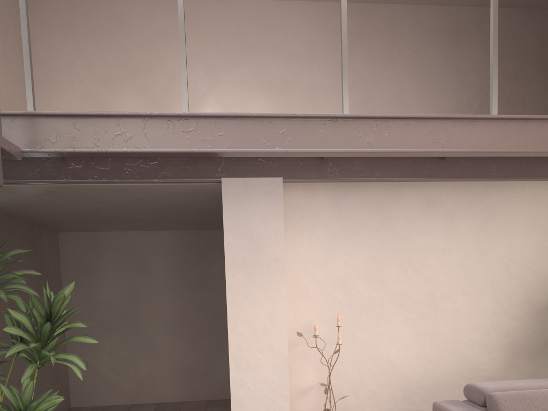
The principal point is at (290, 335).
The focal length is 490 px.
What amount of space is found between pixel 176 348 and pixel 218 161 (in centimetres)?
294

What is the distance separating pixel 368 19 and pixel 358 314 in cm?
357

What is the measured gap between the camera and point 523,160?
3.52 meters

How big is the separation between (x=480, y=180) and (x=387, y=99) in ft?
7.33

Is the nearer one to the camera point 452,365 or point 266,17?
point 452,365

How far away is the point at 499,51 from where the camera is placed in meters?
5.28

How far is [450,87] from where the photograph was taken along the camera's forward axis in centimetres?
525

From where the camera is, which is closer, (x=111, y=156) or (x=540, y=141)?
(x=111, y=156)

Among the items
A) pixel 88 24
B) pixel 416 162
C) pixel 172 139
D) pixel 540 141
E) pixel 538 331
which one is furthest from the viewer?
pixel 88 24

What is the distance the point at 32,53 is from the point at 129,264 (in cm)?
223

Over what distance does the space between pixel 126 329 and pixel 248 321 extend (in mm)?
2939

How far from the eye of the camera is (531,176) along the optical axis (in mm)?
3541

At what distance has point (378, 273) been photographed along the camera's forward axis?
3.49m

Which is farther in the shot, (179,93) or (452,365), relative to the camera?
(179,93)

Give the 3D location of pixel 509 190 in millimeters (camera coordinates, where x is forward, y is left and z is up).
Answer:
(3548, -1604, 1060)

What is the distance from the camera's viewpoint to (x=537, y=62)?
534 centimetres

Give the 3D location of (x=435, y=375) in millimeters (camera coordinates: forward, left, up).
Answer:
(3607, -1078, -304)

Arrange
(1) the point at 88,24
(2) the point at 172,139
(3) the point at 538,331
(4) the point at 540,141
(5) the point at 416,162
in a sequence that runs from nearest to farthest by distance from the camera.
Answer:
(2) the point at 172,139 → (4) the point at 540,141 → (5) the point at 416,162 → (3) the point at 538,331 → (1) the point at 88,24

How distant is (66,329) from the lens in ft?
9.89

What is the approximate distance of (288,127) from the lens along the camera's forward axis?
104 inches

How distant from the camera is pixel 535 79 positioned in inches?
211

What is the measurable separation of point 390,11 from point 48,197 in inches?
158

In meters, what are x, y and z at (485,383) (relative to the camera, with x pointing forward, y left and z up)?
(2.86, -1.15, -0.28)
